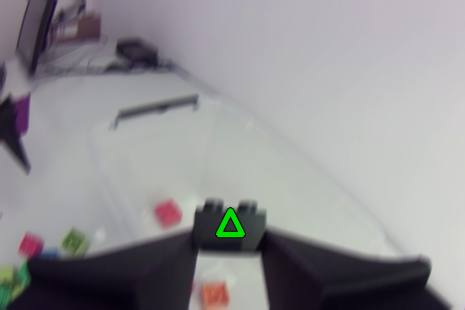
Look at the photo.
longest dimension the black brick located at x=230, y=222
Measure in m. 0.031 m
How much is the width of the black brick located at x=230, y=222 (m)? 0.019 m
